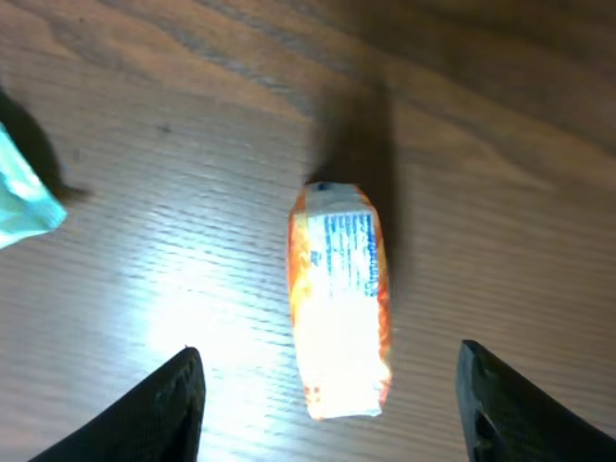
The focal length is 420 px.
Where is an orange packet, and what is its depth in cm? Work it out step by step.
Pixel: (335, 257)
Opposite edges: (291, 303), (388, 296)
Apparent size = sqrt((388 - 291)**2 + (303 - 296)**2) = 97 px
Real size ~ 2.9 cm
Distance from the camera = focal length * real size / apparent size = 420 * 2.9 / 97 = 12.6 cm
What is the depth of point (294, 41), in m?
0.157
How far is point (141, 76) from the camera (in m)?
0.159
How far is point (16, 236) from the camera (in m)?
0.152
